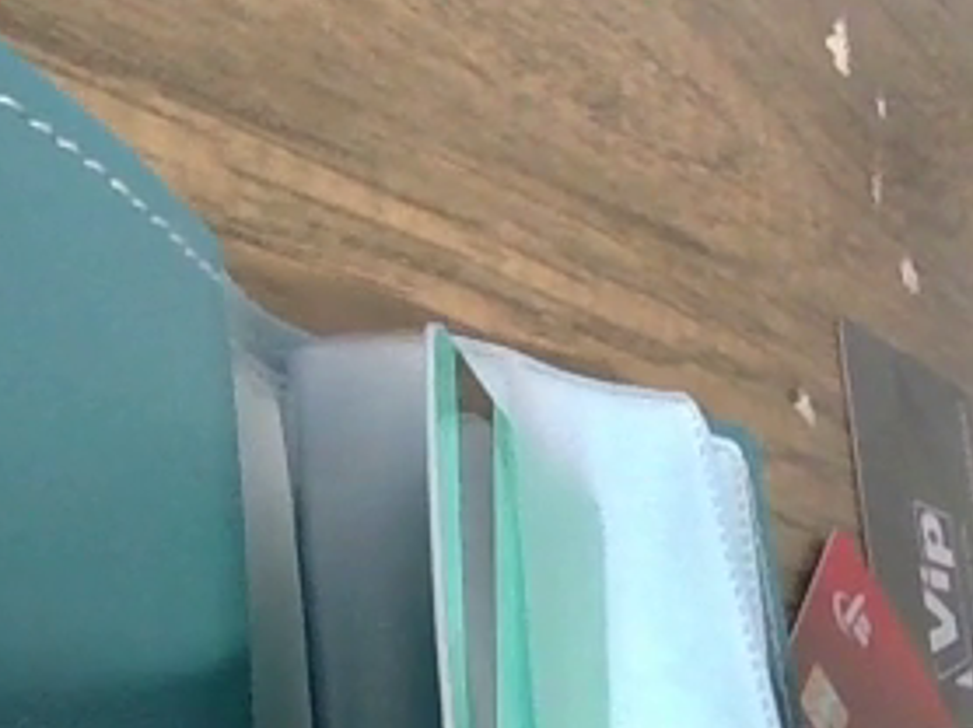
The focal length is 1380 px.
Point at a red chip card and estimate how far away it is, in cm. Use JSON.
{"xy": [862, 677], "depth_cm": 19.9}
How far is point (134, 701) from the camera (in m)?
0.09
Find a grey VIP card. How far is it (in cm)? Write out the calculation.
Pixel: (925, 523)
Edge pixels: (901, 351), (950, 708)
Apparent span = √((950 − 901)² + (708 − 351)²) = 360 px
True span ≈ 6.2 cm
Distance = focal length × true span ÷ apparent span = 1380 × 6.2 ÷ 360 = 23.8 cm
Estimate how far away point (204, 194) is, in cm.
12.4
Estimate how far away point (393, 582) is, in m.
0.11
